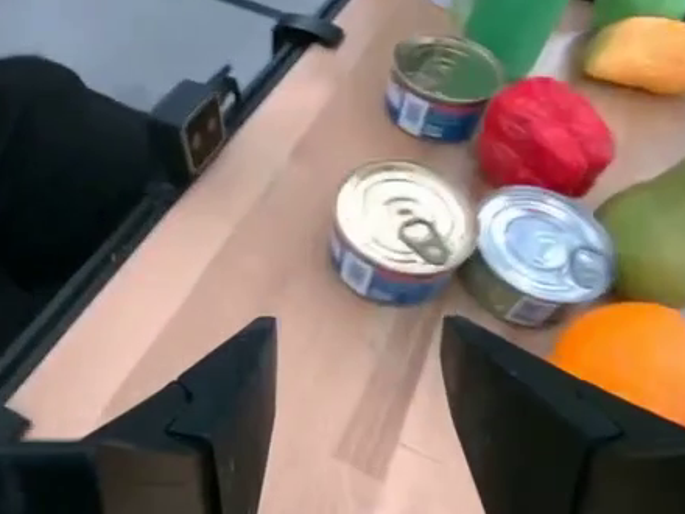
Pixel <533, 424> has a depth from the camera of 7 cm.
In this image, the depth of pixel <279, 469> is roughly 25 cm.
In this image, the depth of pixel <480, 131> is roughly 40 cm.
As far as I can tell, pixel <305, 126> is 39 cm from the camera.
